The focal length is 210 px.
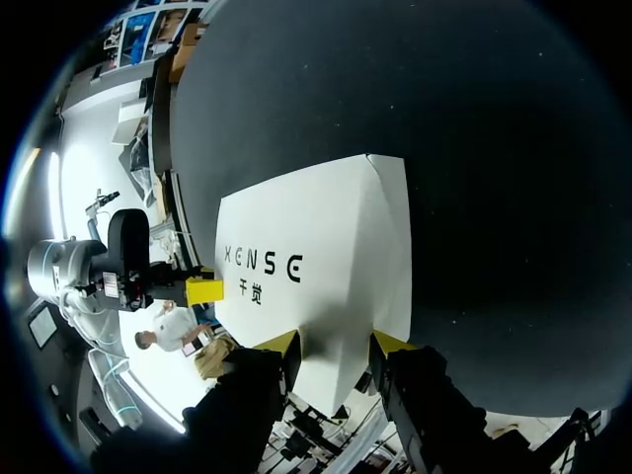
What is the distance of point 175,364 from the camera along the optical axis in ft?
6.958

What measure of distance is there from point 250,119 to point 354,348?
0.833ft

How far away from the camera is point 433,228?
4.69 inches

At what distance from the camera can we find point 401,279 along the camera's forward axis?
0.411 feet

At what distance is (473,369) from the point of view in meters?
0.123

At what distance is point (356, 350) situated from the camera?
0.114 m

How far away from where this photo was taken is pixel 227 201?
0.199 m

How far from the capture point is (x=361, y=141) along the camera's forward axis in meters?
0.129

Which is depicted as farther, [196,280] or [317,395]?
[196,280]

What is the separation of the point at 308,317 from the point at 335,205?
67 mm

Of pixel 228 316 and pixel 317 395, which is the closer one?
pixel 317 395

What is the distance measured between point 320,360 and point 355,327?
33 millimetres

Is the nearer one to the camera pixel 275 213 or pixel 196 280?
pixel 275 213

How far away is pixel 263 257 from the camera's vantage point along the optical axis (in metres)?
0.150

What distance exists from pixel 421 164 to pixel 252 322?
17.5 cm

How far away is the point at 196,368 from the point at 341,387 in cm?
281.6

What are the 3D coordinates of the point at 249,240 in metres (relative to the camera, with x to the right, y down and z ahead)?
(-0.068, -0.010, 0.164)

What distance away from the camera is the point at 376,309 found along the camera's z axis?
0.118m

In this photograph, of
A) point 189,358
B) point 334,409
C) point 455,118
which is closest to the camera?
point 455,118

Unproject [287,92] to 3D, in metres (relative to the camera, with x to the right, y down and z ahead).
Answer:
(-0.040, -0.150, 0.150)

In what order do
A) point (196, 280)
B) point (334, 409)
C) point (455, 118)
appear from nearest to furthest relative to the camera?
point (455, 118) → point (334, 409) → point (196, 280)

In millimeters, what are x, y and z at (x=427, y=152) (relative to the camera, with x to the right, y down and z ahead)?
(57, -59, 104)

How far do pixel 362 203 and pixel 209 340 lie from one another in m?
3.196
